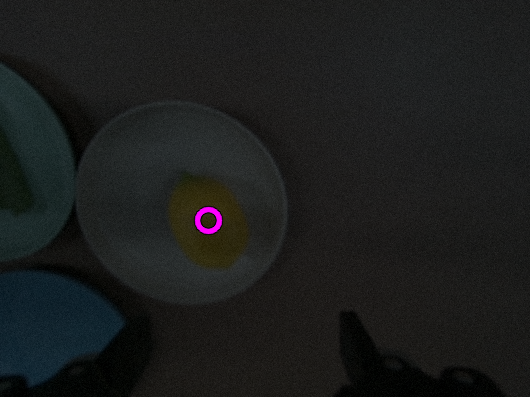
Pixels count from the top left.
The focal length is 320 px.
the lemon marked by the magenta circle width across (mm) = 74
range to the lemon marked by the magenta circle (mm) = 254
